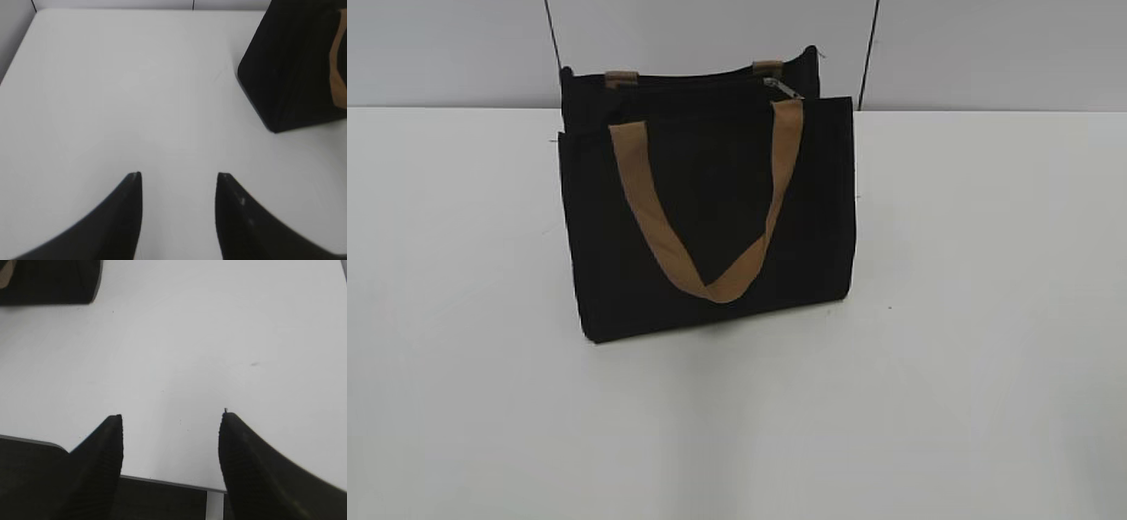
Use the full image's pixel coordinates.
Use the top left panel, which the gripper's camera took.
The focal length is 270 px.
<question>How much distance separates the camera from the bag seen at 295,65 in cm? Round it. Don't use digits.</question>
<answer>Thirty-seven centimetres.</answer>
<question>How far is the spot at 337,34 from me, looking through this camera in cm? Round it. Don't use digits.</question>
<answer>Thirty-four centimetres.</answer>
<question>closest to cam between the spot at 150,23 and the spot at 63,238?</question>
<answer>The spot at 63,238.</answer>
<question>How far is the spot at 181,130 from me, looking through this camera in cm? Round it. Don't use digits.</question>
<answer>Forty-four centimetres.</answer>
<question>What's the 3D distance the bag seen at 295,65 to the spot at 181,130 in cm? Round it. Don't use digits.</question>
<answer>Twenty centimetres.</answer>
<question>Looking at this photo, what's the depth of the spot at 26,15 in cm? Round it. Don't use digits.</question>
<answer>Sixty-two centimetres.</answer>
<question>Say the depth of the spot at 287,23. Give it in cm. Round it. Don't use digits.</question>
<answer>Thirty-eight centimetres.</answer>
